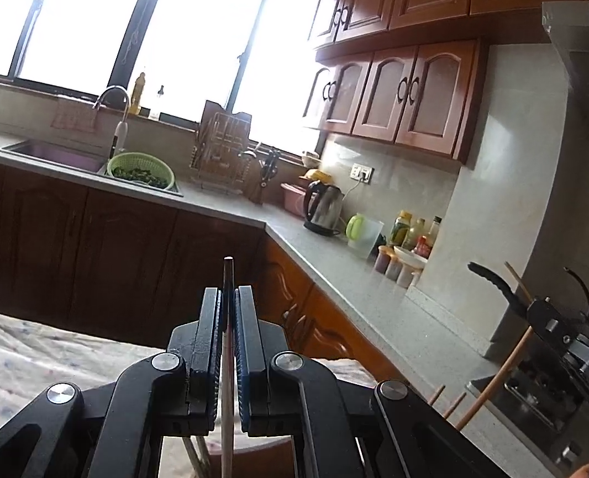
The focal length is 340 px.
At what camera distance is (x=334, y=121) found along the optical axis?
158.9cm

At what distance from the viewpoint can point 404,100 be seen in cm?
117.1

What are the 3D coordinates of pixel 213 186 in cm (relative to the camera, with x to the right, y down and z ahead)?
(-40.0, -25.9, 164.9)

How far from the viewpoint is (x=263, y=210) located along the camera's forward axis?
1.612m

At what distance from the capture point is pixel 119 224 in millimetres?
1155

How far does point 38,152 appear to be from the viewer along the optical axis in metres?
1.225

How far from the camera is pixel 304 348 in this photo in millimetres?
986

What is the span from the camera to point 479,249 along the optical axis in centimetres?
88.6

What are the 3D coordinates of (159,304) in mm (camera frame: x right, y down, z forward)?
(-555, 283, 1333)

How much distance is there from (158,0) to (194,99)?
657mm

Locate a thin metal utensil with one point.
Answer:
[228,378]

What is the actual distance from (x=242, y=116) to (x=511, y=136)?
1329 mm

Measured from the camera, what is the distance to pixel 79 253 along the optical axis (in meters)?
1.128

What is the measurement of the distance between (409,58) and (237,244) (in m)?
1.024

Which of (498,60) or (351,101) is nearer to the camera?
(498,60)

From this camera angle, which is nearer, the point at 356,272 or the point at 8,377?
the point at 8,377

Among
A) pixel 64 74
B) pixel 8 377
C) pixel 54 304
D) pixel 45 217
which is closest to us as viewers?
pixel 8 377

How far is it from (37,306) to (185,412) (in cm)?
149.7
